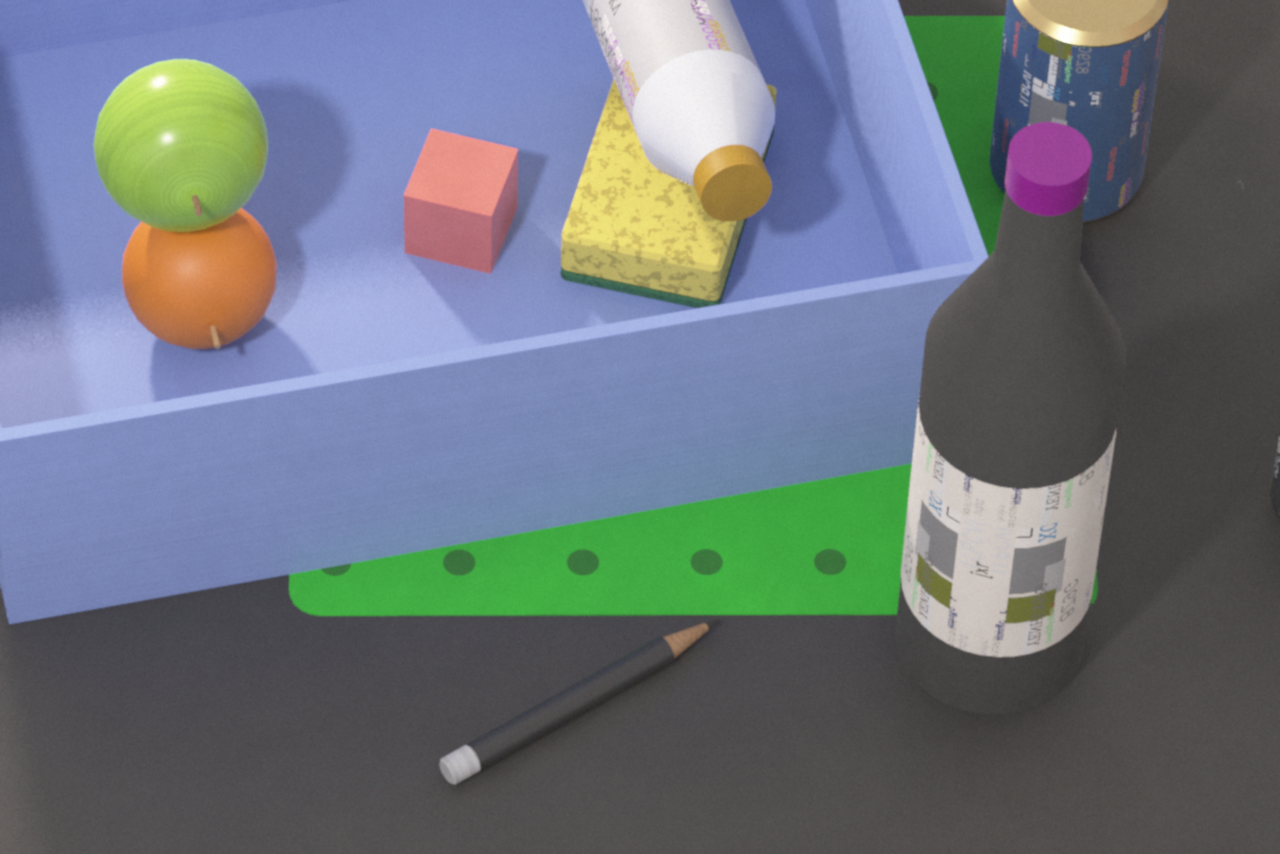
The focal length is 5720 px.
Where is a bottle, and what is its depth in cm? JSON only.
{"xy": [1013, 451], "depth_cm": 213.8}
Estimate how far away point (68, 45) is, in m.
2.472
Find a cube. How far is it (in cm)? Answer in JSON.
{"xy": [460, 201], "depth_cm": 237.6}
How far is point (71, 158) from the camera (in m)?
2.435
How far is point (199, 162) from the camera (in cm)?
228.3
